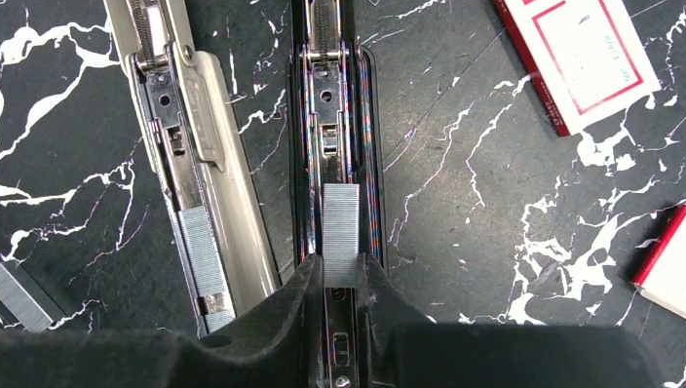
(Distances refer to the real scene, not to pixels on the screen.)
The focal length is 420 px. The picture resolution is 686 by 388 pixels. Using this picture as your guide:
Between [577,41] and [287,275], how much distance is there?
15.2 cm

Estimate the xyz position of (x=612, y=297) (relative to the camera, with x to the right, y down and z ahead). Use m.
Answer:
(0.117, 0.045, 0.175)

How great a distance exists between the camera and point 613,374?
30 millimetres

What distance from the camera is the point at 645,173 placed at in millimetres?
171

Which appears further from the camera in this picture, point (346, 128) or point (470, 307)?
point (470, 307)

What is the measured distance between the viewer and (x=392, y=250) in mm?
183

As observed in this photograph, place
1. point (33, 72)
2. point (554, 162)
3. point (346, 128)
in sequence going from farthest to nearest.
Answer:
point (33, 72)
point (554, 162)
point (346, 128)

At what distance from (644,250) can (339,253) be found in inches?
5.27

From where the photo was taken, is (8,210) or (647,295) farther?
(8,210)

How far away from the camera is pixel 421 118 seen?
17.9 cm

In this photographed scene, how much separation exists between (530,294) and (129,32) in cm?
19.2

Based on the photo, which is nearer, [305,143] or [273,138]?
[305,143]

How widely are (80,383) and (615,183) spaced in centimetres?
19.6

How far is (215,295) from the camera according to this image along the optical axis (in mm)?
161

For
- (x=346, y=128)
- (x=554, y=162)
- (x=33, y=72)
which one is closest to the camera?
(x=346, y=128)

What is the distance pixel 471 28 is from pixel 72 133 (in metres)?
0.180

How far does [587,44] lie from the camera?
0.161 metres

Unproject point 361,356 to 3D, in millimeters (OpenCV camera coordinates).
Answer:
(7, 60, 153)

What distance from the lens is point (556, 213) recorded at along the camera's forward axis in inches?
6.91

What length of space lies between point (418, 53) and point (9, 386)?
17.3 cm

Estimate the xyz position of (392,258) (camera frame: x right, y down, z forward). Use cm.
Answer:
(2.2, 2.8, 18.3)

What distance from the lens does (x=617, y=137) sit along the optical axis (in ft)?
0.564

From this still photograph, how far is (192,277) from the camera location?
0.162 m
